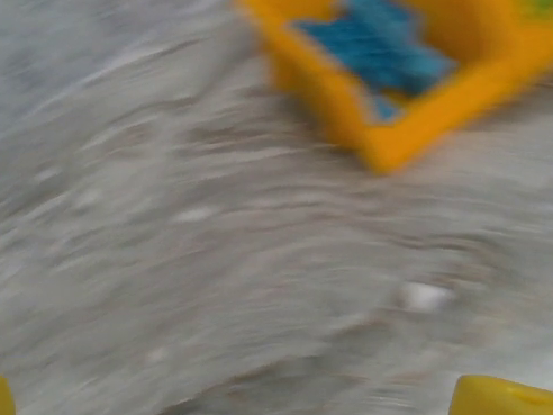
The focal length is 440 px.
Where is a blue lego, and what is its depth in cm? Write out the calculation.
Pixel: (377, 32)
Edges: (349, 70), (413, 13)
Size in the image = √((413 − 349)² + (70 − 13)²) = 86 px
Real size ≈ 6.7 cm
Distance from the camera = focal length × real size ÷ size in the image = 440 × 6.7 ÷ 86 = 34.3 cm
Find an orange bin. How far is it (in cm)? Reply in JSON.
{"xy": [481, 25], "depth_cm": 29.2}
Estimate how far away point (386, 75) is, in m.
0.319
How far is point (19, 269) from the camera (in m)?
0.386
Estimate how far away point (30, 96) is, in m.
0.504
